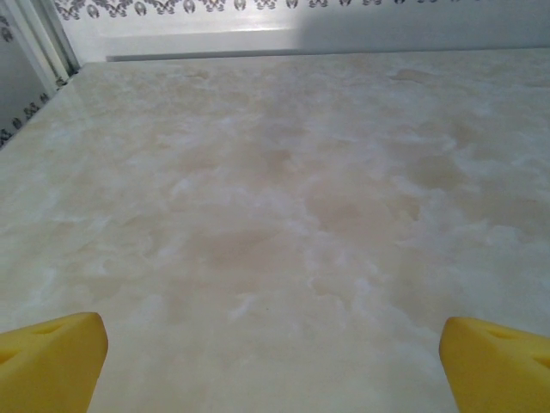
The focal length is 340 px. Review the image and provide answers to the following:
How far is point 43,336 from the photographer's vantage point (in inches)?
2.98

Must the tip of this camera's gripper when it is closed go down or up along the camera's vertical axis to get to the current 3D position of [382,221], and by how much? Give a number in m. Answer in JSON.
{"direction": "up", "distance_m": 0.027}

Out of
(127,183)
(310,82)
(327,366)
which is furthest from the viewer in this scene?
(310,82)

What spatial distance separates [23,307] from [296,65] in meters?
0.319

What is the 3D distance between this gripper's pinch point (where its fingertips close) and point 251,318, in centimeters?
8.0

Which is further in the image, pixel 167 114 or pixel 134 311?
pixel 167 114

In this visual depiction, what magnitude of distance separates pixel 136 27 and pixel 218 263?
0.362m

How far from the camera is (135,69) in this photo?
0.387 m

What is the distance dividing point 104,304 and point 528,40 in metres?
0.509

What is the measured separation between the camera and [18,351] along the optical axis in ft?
0.229

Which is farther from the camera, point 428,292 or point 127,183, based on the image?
point 127,183

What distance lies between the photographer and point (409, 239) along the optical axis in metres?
0.197

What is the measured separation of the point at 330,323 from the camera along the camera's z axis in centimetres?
16.5

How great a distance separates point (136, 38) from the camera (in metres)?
0.422

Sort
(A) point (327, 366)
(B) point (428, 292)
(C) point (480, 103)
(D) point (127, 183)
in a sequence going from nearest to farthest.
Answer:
(A) point (327, 366) → (B) point (428, 292) → (D) point (127, 183) → (C) point (480, 103)

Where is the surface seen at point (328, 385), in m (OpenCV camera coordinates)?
(0.026, 0.077, 0.146)

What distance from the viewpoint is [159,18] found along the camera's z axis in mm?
404

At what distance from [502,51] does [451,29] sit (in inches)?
2.51

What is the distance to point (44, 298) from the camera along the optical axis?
7.31 inches

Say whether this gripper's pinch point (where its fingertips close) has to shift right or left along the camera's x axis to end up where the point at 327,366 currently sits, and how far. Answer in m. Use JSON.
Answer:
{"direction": "right", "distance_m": 0.026}

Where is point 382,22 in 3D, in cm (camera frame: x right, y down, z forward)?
(13.2, -21.7, 38.9)

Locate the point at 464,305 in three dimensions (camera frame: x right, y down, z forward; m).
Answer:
(0.097, 0.048, 0.167)

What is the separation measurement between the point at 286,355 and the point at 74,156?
235 mm

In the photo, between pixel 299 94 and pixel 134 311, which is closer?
pixel 134 311

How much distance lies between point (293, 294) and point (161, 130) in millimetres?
195

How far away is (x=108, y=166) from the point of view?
264 mm

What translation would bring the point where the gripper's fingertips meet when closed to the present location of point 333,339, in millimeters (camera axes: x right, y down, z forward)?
(29, 27, 66)
